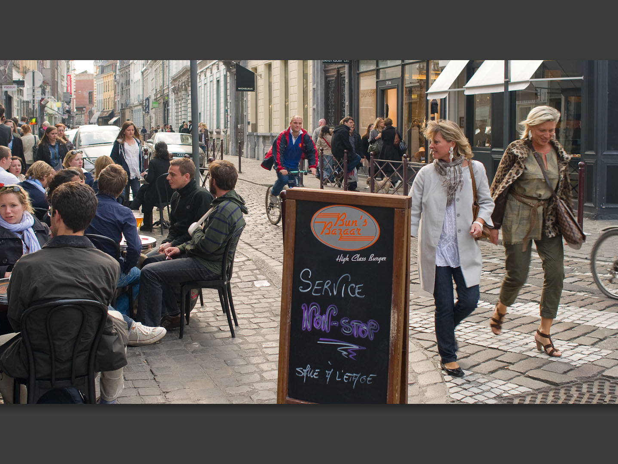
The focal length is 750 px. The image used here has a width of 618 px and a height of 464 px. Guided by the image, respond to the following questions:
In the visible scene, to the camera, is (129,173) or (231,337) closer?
(231,337)

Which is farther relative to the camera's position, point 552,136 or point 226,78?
point 226,78

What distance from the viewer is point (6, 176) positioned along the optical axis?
850 cm

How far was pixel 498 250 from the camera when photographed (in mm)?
9537

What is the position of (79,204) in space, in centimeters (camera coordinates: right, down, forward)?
(-117, -14, 377)

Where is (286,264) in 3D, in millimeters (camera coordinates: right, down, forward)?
(-122, 174, 3959)

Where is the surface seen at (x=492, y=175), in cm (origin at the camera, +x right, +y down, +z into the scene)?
(360, -111, 1484)

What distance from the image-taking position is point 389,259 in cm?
382

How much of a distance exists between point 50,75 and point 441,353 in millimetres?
77870

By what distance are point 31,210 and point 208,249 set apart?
1300mm

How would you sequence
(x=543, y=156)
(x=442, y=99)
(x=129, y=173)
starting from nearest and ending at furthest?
1. (x=543, y=156)
2. (x=129, y=173)
3. (x=442, y=99)

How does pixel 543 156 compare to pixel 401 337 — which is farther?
pixel 543 156

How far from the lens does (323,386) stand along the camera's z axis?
3955 mm

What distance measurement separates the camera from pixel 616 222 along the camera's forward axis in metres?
11.4

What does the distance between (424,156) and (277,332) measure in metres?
12.3

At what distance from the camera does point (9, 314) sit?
3.59m

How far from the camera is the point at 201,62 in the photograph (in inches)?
1851

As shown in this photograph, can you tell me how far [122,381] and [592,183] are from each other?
381 inches

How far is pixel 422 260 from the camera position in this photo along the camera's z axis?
5.03 metres

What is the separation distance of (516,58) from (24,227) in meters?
3.41

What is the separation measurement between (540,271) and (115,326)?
18.6ft

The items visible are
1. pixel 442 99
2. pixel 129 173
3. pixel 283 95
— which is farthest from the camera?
pixel 283 95

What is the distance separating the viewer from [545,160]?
17.6ft
